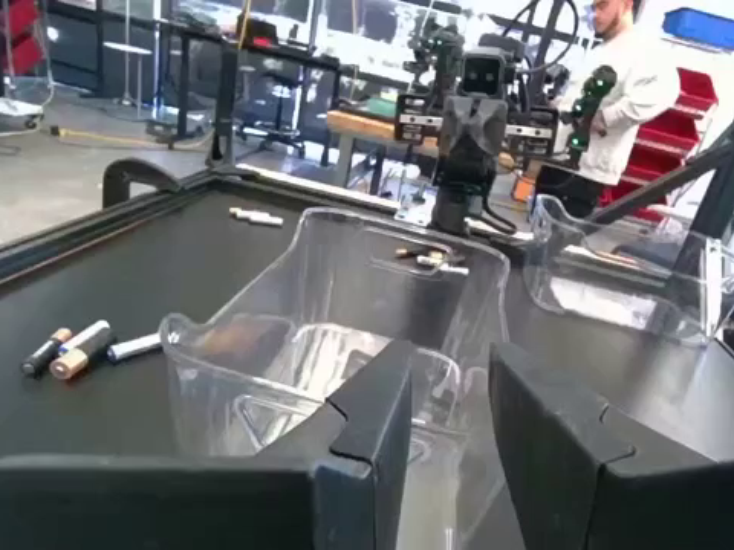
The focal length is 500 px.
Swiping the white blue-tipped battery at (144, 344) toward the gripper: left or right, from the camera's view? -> right
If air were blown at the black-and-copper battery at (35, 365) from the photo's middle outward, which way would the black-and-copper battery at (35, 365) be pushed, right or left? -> left
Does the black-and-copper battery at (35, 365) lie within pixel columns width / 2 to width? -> no
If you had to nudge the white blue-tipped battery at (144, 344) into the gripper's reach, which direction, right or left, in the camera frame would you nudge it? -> right
